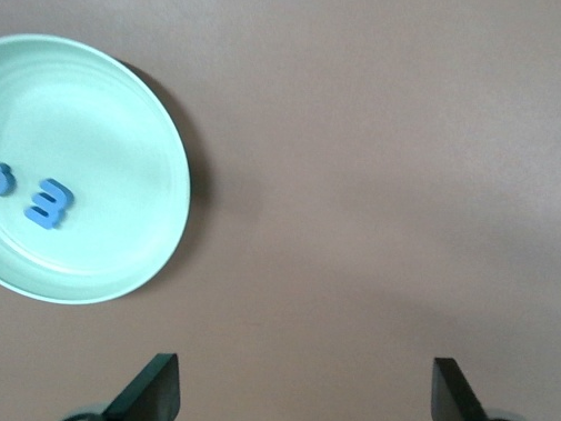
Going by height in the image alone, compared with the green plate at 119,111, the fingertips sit lower.
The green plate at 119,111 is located 25.9cm from the end effector's fingertips.
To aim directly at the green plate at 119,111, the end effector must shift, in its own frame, up.
